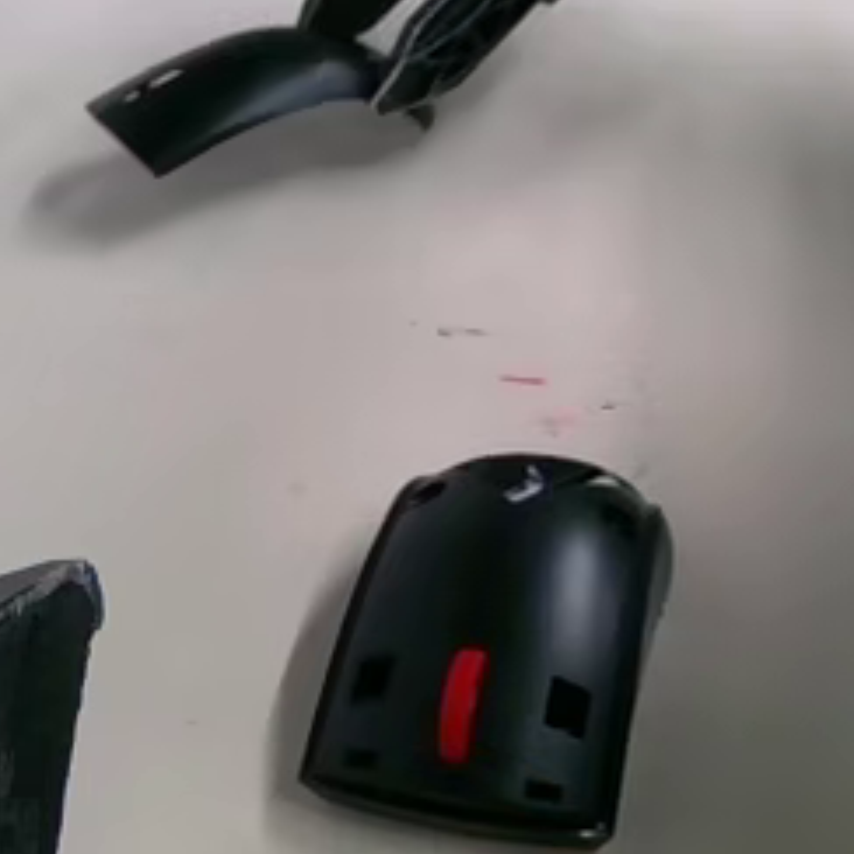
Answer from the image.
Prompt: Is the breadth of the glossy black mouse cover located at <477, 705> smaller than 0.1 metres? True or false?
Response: true

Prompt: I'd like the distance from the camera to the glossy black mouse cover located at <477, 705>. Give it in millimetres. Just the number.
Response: 239

